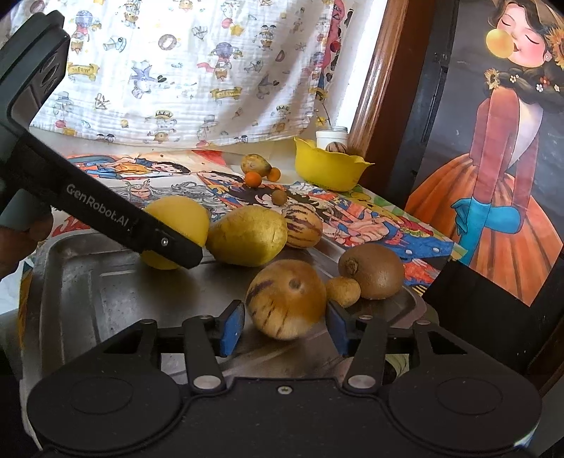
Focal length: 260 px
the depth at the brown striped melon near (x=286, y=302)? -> 12.8 cm
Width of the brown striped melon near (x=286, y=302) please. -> 4.4 cm
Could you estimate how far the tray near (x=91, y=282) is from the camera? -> 15.2 cm
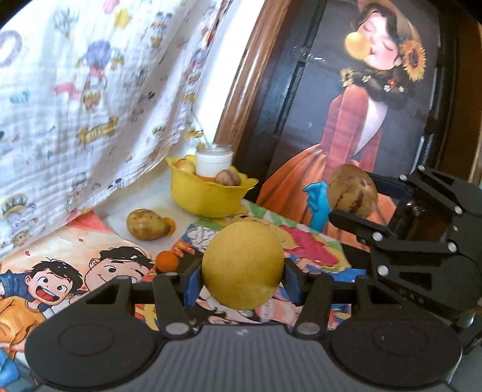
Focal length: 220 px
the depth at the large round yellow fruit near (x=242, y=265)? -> 11.7 cm
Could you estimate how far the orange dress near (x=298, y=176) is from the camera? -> 84.0 cm
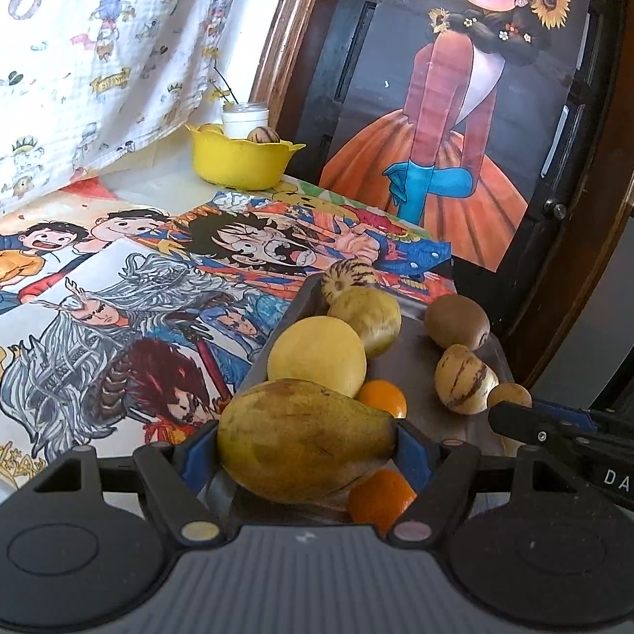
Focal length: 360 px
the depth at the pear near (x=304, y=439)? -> 11.7 cm
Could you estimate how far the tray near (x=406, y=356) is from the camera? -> 29.4 cm
